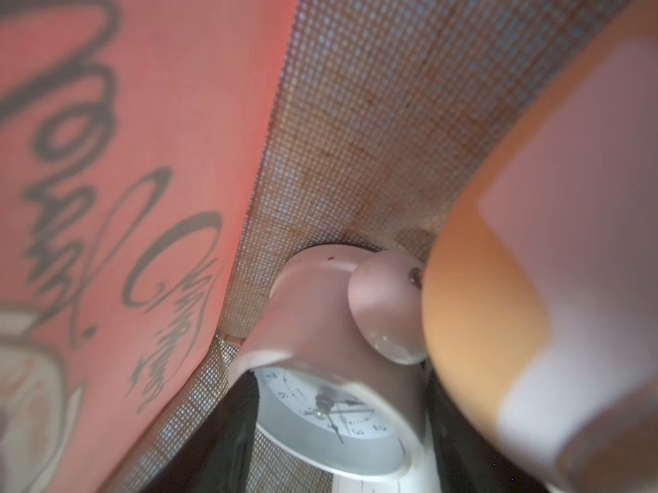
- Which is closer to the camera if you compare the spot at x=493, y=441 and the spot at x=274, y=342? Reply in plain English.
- The spot at x=493, y=441 is closest.
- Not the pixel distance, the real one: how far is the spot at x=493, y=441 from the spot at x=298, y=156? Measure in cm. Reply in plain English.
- About 8.9 cm.
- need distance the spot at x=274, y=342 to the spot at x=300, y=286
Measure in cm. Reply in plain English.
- Roughly 2.2 cm.
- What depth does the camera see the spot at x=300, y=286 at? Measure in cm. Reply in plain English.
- About 10.5 cm.
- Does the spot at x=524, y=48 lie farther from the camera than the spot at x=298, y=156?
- No
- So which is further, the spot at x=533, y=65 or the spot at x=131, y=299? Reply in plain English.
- The spot at x=131, y=299 lies farther out.
